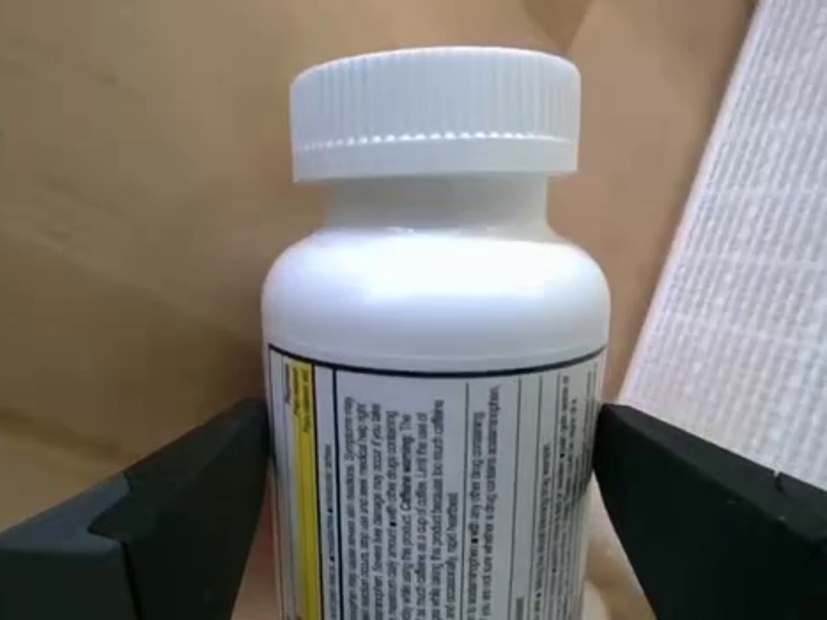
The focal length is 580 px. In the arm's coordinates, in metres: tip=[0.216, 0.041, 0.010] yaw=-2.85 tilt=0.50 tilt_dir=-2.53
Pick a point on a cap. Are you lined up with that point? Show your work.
Cap: pixel (438, 108)
Where the gripper would land: (431, 426)
Offset right in the picture ≈ -0.011 m
Offset up in the picture ≈ 0.053 m
Picture right, in the arm's axes = (cos(yaw), sin(yaw)) = (cos(-2.85), sin(-2.85)) = (-0.958, -0.287)
Picture up, in the arm's axes = (-sin(yaw), cos(yaw)) = (0.287, -0.958)
Move = offset right × picture right + offset up × picture up = -0.011 × (-0.958, -0.287) + 0.053 × (0.287, -0.958) = (0.026, -0.048) m
Target = tip + move = (0.216, 0.041) + (0.026, -0.048) = (0.242, -0.007) m
Length of the move = √(0.026² + (-0.048)²) = 0.055 m
Lined up (within 0.02 m)? 0.055 ≥ 0.02, so no
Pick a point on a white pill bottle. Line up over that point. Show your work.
White pill bottle: pixel (425, 355)
Where the gripper would land: (431, 426)
Offset right in the picture ≈ -0.015 m
Offset up in the picture ≈ 0.020 m
Picture right, in the arm's axes = (cos(yaw), sin(yaw)) = (cos(-2.85), sin(-2.85)) = (-0.958, -0.287)
Picture up, in the arm's axes = (-sin(yaw), cos(yaw)) = (0.287, -0.958)
Move = offset right × picture right + offset up × picture up = -0.015 × (-0.958, -0.287) + 0.020 × (0.287, -0.958) = (0.020, -0.015) m
Target = tip + move = (0.216, 0.041) + (0.020, -0.015) = (0.236, 0.026) m
Length of the move = √(0.020² + (-0.015)²) = 0.025 m
Lined up before the move (within 0.02 m)? 0.025 ≥ 0.02, so no
